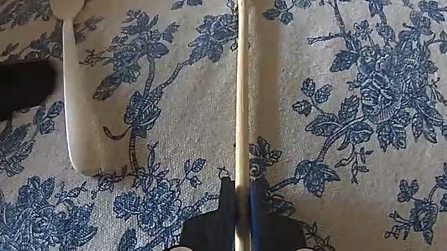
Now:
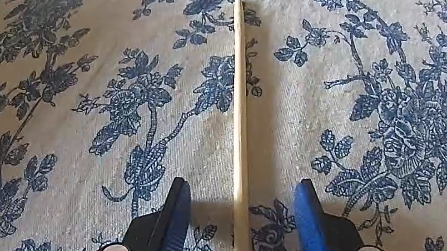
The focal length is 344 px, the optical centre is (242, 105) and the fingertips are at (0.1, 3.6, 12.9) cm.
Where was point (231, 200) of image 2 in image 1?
[219, 137]
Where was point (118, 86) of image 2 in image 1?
[121, 41]
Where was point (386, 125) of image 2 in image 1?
[364, 77]
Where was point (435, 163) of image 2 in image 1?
[411, 113]
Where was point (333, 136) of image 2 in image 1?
[313, 84]
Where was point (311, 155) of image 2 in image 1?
[293, 98]
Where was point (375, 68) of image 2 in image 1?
[356, 27]
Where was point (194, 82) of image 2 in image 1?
[189, 37]
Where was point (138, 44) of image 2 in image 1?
[139, 6]
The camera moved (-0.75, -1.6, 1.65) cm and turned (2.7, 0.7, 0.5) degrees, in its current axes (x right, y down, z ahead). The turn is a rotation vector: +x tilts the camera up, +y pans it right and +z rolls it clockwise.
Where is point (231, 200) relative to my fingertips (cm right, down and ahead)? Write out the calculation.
In image 1: (219, 137)
Lens distortion: small
Corrected for the turn = (219, 137) rotated by (-2.7, -0.7, -0.5) degrees = (215, 154)
Shift in y = 154 - 200 = -46 px
Pixels from centre = 154 - 105 = 49 px
Depth = (focal length * move down - pixels from centre * move ahead) / shift = (344 * (-1.6) - 49 * 1.65) / (-46) = (-550.4 - 80.85) / (-46) = -631.25 / (-46) = 13.7 cm
Right of the camera = (x - centre x) * depth / focal length = (231 - 242) * 13.7 / 344 = -0.4 cm
Down from the camera = (y - centre y) * depth / focal length = (200 - 105) * 13.7 / 344 = 3.8 cm
From the fingertips = (right, down, depth) - fingertips = (-0.4, 3.8, 13.7) - (0.1, 3.6, 12.9) = (-0.5, 0.2, 0.8) cm
Is that point where the fingertips would close? maybe
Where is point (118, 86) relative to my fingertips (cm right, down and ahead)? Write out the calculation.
In image 1: (121, 41)
Lens distortion: too large to triangulate
Depth ≈ 15.9 cm
Right of the camera ≈ -6.0 cm
Down from the camera ≈ -0.9 cm
From the fingertips = (right, down, depth) - fingertips = (-6.0, -0.9, 15.9) - (0.1, 3.6, 12.9) = (-6.1, -4.5, 3.0) cm
Is that point where the fingertips would close? no
